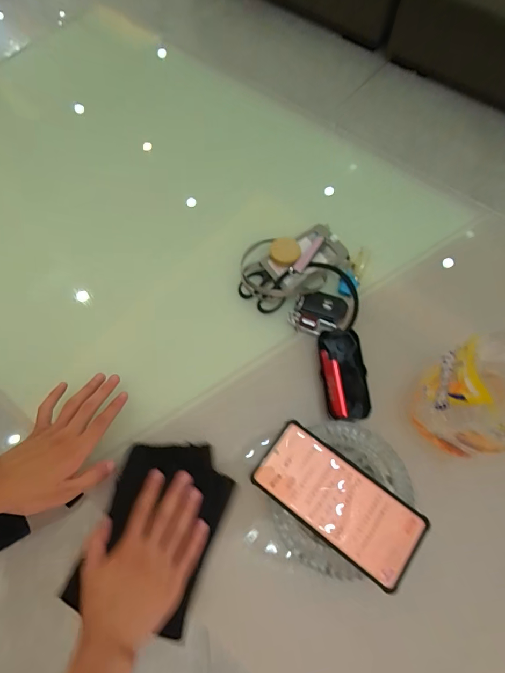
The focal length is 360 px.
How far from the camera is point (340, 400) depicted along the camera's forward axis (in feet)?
1.354

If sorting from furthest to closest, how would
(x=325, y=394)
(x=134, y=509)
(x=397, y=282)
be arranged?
(x=397, y=282) → (x=325, y=394) → (x=134, y=509)

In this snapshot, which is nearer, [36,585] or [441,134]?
[36,585]

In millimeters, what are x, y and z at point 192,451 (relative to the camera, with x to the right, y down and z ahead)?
(-68, 130, 410)

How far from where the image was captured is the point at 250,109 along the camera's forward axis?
2.467ft

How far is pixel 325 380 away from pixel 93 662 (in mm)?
332

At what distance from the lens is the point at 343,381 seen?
430 millimetres

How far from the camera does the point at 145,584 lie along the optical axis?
0.344m

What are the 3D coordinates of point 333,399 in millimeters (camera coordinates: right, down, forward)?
(93, 72, 415)

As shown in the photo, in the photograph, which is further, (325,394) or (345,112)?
(345,112)

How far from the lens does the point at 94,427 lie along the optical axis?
1.290ft

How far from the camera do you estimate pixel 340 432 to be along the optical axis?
1.310ft

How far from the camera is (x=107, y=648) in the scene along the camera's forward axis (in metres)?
0.307

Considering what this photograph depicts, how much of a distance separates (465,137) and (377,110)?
301 millimetres

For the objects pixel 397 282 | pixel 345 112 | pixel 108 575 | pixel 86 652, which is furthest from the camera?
pixel 345 112

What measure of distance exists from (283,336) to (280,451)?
6.16 inches

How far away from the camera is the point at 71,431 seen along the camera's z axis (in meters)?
0.387

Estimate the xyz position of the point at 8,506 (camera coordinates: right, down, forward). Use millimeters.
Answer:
(-224, 156, 331)

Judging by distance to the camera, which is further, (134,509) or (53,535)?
(53,535)

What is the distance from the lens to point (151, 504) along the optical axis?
0.384 m

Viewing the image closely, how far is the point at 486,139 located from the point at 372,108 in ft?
1.251

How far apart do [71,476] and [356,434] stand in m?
0.303

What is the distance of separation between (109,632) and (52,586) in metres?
0.643
